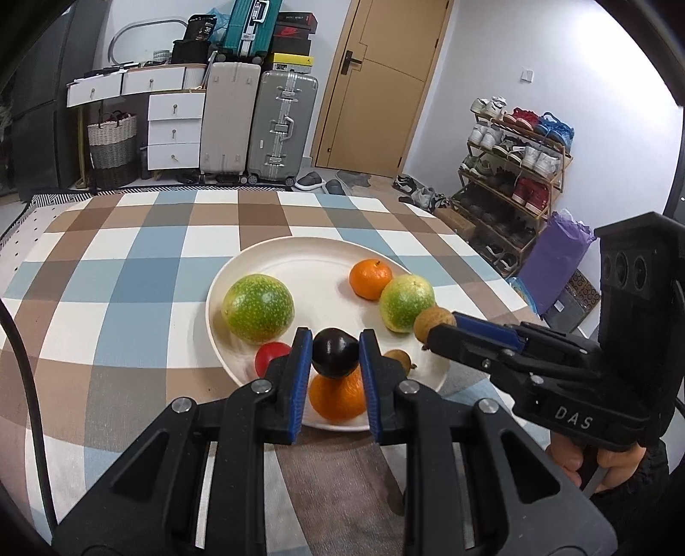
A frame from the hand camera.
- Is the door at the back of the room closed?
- Yes, it is closed
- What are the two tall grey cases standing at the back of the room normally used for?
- Carrying belongings when travelling
- How far is the larger orange @ (337,398) from me, looking through this camera, in centimetres?
- Depth: 15.2 cm.
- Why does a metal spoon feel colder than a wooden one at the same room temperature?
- Metal conducts heat away from your hand faster than wood does.
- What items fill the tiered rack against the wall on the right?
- Shoes
